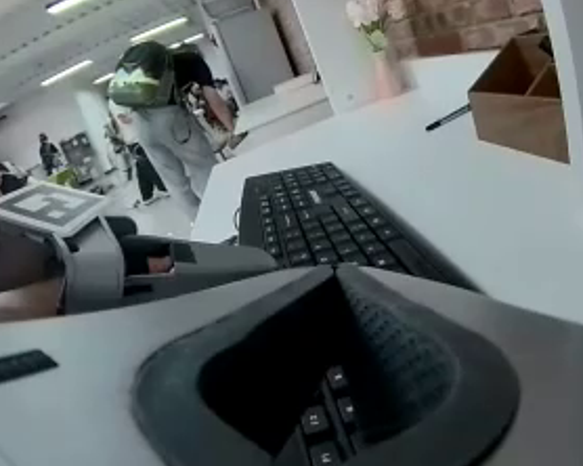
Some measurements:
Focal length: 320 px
what's the real distance the spot at pixel (x=533, y=26) to the spot at pixel (x=556, y=192)
I need it in centimeters.
39 centimetres
What depth does the camera see the spot at pixel (x=298, y=118) at, in centimeters?
147 centimetres
How far is the spot at pixel (x=298, y=118) from the spot at pixel (x=376, y=11), in centimeters?
91 centimetres
How far from the camera would you say the spot at pixel (x=162, y=11) is, in centimeters?
352 centimetres
Out of the spot at pixel (x=533, y=26) and the spot at pixel (x=376, y=11), which is closer in?
the spot at pixel (x=533, y=26)
